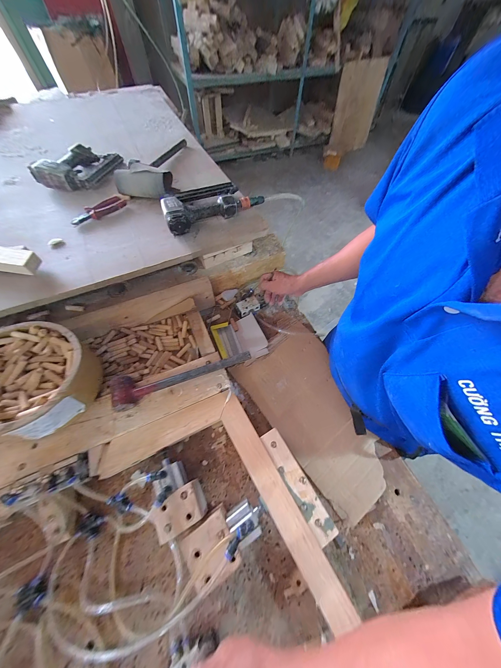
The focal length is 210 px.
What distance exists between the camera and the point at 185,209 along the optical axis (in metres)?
0.55

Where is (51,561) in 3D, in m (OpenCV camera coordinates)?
(-0.368, 0.420, 0.395)

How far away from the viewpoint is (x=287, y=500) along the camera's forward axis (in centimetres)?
41.1

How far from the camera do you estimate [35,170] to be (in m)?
0.62

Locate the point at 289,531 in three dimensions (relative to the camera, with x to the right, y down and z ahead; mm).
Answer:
(72, 359, 389)

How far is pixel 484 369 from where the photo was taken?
0.17 meters

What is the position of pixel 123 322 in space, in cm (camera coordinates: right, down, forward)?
(-34.3, -3.1, 57.7)

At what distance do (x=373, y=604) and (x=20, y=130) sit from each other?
1759 mm

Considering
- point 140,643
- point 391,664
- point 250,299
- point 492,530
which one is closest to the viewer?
point 391,664

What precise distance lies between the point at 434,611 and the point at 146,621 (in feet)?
1.44

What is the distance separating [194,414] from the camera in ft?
1.59

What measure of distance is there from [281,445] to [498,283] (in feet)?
1.41

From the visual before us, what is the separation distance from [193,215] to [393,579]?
887 millimetres

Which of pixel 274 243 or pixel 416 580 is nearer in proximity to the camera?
pixel 416 580

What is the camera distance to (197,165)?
79.3 centimetres

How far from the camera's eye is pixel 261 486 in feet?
1.37

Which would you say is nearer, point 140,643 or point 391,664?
point 391,664

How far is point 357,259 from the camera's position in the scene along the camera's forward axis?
488 mm

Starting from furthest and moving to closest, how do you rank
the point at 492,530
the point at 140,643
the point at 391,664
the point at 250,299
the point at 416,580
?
the point at 492,530 > the point at 250,299 > the point at 416,580 > the point at 140,643 > the point at 391,664

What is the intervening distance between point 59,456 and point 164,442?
205 mm

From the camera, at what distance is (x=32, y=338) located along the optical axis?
44.9 centimetres

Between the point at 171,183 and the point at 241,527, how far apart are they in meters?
0.89

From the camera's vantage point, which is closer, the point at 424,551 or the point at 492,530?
the point at 424,551
